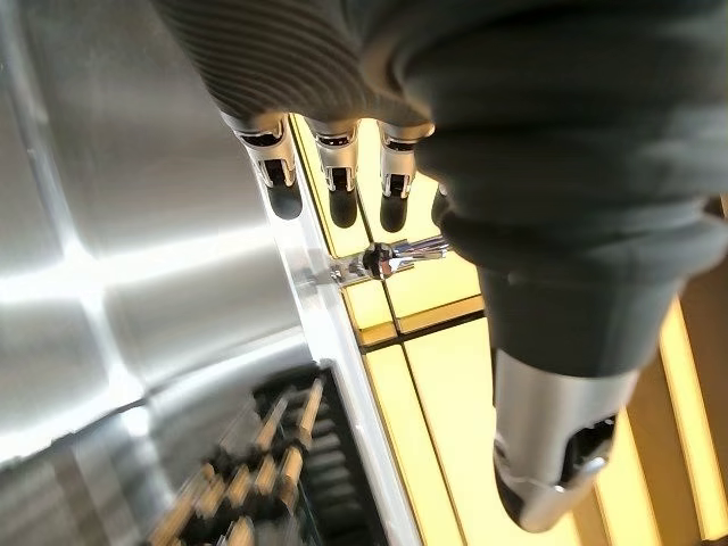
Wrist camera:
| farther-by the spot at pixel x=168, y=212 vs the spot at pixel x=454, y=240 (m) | 0.304 |
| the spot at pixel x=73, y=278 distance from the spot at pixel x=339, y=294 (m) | 0.256 |
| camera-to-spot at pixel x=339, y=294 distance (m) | 0.394 |
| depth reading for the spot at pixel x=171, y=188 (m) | 0.372 |
